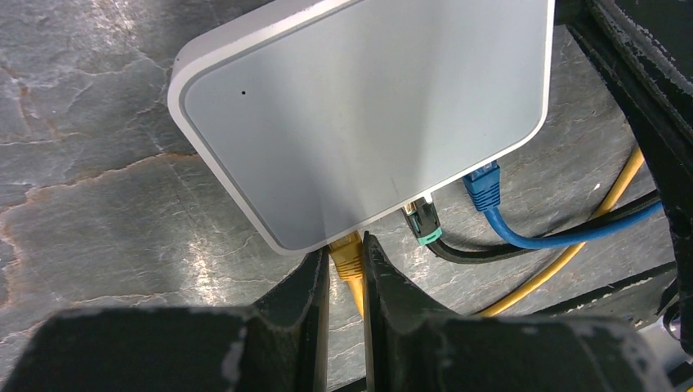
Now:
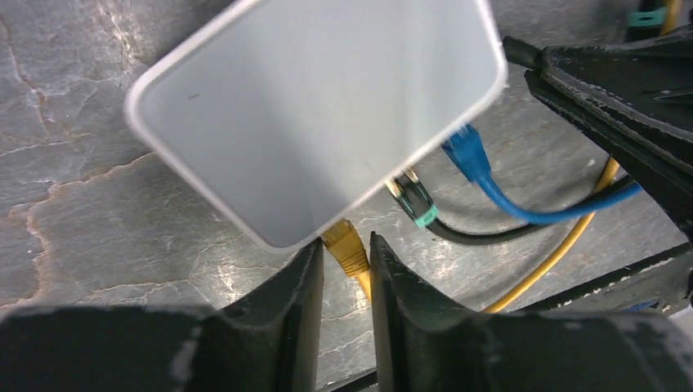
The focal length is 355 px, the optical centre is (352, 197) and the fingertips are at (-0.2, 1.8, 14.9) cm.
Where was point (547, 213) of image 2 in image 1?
[543, 238]
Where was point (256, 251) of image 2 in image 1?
[255, 264]
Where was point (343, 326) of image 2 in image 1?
[336, 338]
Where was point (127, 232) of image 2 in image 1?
[114, 241]
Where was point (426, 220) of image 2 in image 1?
[428, 239]
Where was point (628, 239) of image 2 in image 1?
[616, 259]
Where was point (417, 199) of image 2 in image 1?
[427, 220]
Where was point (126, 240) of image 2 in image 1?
[113, 250]
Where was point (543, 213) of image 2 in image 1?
[538, 238]
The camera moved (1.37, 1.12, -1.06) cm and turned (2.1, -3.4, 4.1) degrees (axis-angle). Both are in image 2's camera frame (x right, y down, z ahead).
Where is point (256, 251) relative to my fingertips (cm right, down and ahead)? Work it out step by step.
Match in image 1: (255, 264)
Lens distortion: small
With the camera's turn undone = (255, 264) rotated by (-2.1, 3.4, -4.1) degrees = (282, 283)
Shift in y = 283 - 251 = 32 px
Pixels from centre = 283 - 197 = 86 px
Depth = (focal length * move down - pixels from centre * move ahead) / shift = (355 * 1.12 - 86 * (-1.06)) / 32 = (397.6 - (-91.16)) / 32 = 488.76 / 32 = 15.3 cm
Right of the camera = (x - centre x) * depth / focal length = (256 - 352) * 15.3 / 355 = -4.1 cm
Down from the camera = (y - centre y) * depth / focal length = (251 - 197) * 15.3 / 355 = 2.3 cm
Offset = (right, down, depth) - fingertips = (-4.1, 2.3, 15.3) - (-0.2, 1.8, 14.9) = (-3.9, 0.5, 0.4) cm
Would closing now pinch that exact spot? maybe
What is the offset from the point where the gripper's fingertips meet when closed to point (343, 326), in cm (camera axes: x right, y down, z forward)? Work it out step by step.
Match in image 1: (336, 338)
Lens distortion: small
With the camera's turn undone = (336, 338) rotated by (-2.1, 3.4, -4.1) degrees = (368, 353)
Shift in y = 353 - 326 = 27 px
Pixels from centre = 353 - 197 = 156 px
Depth = (focal length * move down - pixels from centre * move ahead) / shift = (355 * 1.12 - 156 * (-1.06)) / 27 = (397.6 - (-165.36)) / 27 = 562.96 / 27 = 20.9 cm
Right of the camera = (x - centre x) * depth / focal length = (343 - 352) * 20.9 / 355 = -0.5 cm
Down from the camera = (y - centre y) * depth / focal length = (326 - 197) * 20.9 / 355 = 7.6 cm
Offset = (right, down, depth) - fingertips = (-0.5, 7.6, 20.9) - (-0.2, 1.8, 14.9) = (-0.3, 5.8, 6.0) cm
Would closing now pinch that exact spot? no
